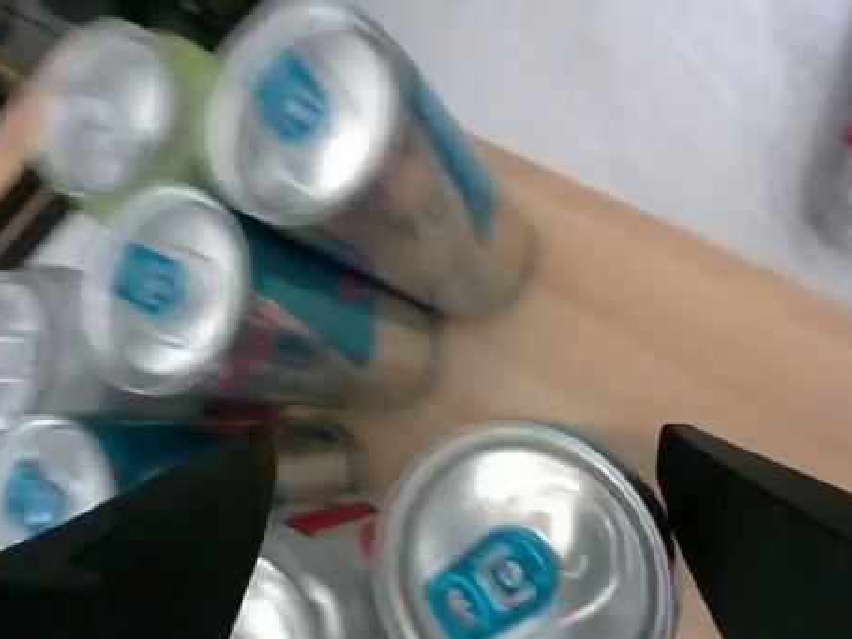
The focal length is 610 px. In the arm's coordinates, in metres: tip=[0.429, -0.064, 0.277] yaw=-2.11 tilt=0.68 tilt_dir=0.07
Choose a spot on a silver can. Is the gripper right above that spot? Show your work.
Silver can: pixel (525, 553)
Where the gripper would land: (462, 449)
Gap right in the image ≈ 0.011 m
Gap up in the image ≈ -0.018 m
Image right, in the arm's axes = (cos(yaw), sin(yaw)) = (cos(-2.11), sin(-2.11)) = (-0.513, -0.858)
Image up, in the arm's axes = (-sin(yaw), cos(yaw)) = (0.858, -0.513)
Move = gap right * image right + gap up * image up = 0.011 * (-0.513, -0.858) + (-0.018) * (0.858, -0.513) = (-0.021, 0.000) m
Target = tip + move = (0.429, -0.064) + (-0.021, 0.000) = (0.408, -0.064) m
Length of the move = sqrt((-0.021)^2 + 0.000^2) = 0.021 m
Lined up (within 0.02 m)? 0.021 >= 0.02, so no
